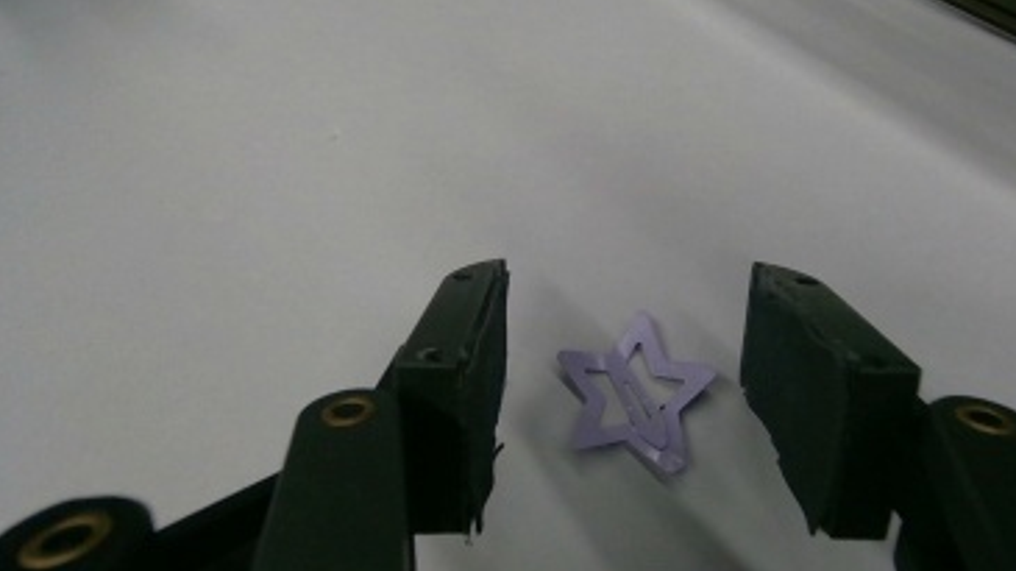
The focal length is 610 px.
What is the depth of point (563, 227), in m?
0.133
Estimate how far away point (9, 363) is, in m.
0.132
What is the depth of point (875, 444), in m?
0.062
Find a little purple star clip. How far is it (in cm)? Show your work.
Pixel: (652, 435)
Edges: (611, 445), (651, 320)
Size in pixels = sqrt((651 - 611)**2 + (445 - 320)**2) = 131 px
True size ~ 2.5 cm
Distance = focal length * true size / size in pixels = 610 * 2.5 / 131 = 11.6 cm
